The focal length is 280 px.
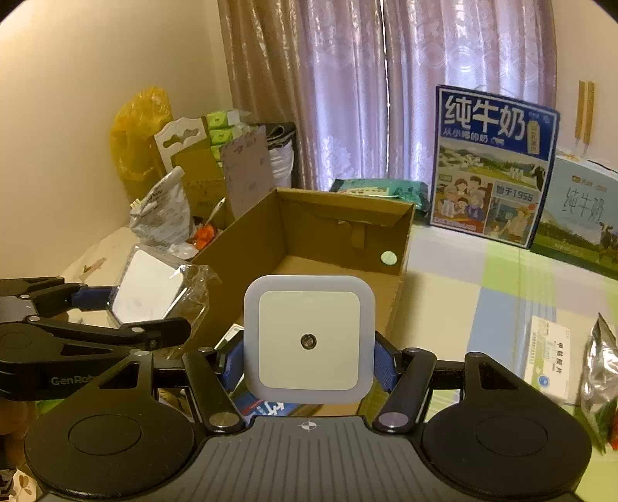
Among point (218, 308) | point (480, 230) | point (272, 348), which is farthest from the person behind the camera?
point (480, 230)

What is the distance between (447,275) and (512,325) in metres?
0.137

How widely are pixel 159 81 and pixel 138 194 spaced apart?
26.57 inches

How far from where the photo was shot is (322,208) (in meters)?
0.414

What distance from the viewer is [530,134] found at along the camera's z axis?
1.092ft

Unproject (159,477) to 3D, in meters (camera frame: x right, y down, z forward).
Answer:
(-0.026, 0.037, 0.036)

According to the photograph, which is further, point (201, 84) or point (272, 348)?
point (201, 84)

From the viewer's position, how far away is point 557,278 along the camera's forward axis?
379 mm

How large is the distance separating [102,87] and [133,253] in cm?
146.5

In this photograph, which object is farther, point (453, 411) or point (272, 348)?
point (272, 348)

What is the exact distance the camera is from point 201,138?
130.9cm

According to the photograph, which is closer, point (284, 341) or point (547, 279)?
point (284, 341)

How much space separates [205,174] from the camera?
1.044 m

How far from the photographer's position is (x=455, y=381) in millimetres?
81

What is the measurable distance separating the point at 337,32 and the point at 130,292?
153.1 cm

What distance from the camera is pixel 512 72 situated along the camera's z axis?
0.816m

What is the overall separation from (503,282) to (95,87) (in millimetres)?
1718

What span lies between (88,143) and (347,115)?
136.1 centimetres

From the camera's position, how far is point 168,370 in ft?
0.266

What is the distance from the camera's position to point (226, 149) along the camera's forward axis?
39.74 inches

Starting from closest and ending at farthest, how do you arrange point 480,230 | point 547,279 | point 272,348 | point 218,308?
point 272,348
point 218,308
point 547,279
point 480,230

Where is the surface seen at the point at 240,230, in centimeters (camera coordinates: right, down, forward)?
(-8.9, -4.8, 36.7)

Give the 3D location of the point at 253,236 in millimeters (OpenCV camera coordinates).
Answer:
(-77, -43, 399)
